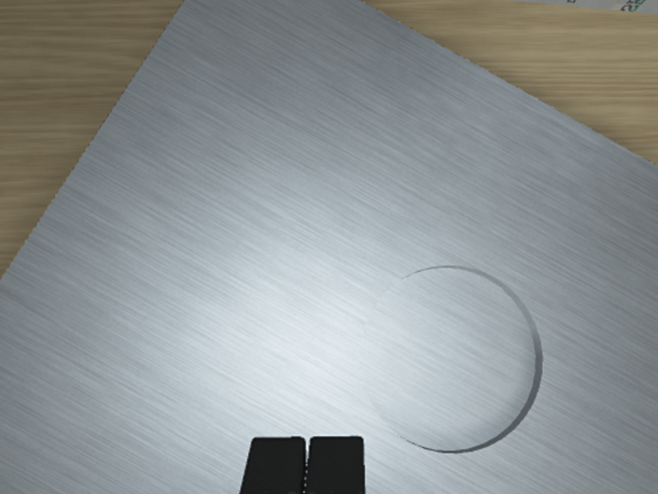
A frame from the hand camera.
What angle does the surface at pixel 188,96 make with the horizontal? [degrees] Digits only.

0

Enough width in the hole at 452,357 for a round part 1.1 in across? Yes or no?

Yes

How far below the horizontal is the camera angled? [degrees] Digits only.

80

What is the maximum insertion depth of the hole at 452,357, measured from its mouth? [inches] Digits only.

0.2

